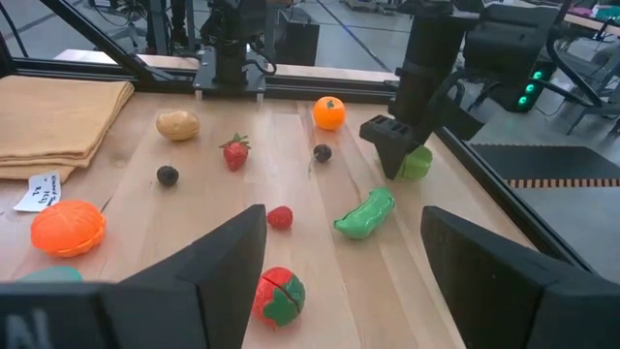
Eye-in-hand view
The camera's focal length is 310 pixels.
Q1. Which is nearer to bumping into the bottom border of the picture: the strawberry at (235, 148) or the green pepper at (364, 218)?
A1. The green pepper

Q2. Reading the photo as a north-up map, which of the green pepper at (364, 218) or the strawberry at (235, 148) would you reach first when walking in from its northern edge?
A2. The strawberry

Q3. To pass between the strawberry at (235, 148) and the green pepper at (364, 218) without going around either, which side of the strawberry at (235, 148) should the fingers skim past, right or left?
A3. Right

